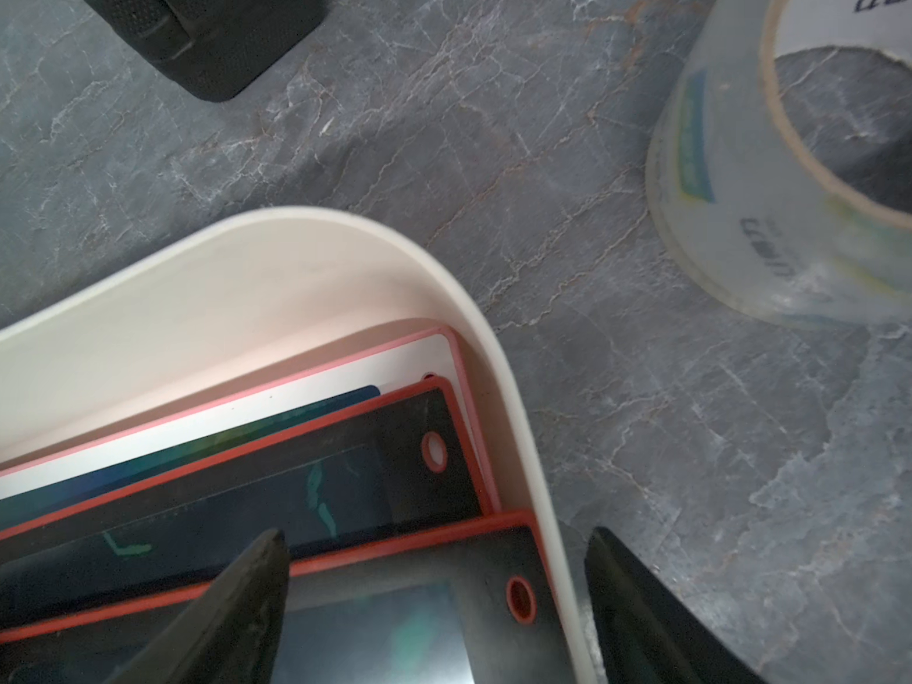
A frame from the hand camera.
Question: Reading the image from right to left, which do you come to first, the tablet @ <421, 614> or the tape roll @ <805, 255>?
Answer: The tape roll

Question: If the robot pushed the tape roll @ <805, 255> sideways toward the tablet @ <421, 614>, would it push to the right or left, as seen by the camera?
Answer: Left

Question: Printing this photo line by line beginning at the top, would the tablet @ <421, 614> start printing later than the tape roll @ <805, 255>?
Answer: Yes

